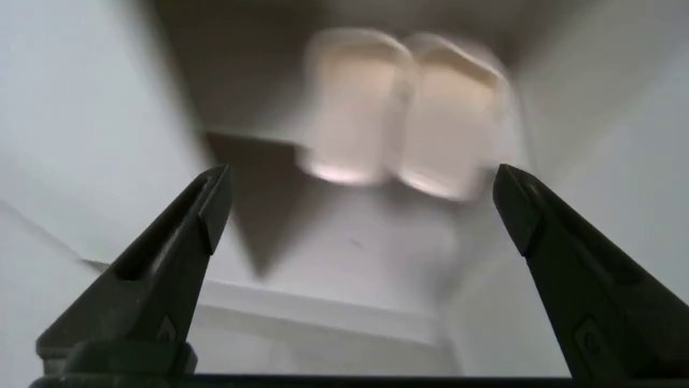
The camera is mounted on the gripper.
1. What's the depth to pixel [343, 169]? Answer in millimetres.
approximately 280 millimetres
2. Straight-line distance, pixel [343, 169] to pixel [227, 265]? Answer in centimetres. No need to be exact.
approximately 29 centimetres
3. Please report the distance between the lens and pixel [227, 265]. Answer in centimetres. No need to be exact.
approximately 49 centimetres
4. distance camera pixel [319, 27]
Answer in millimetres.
approximately 268 millimetres
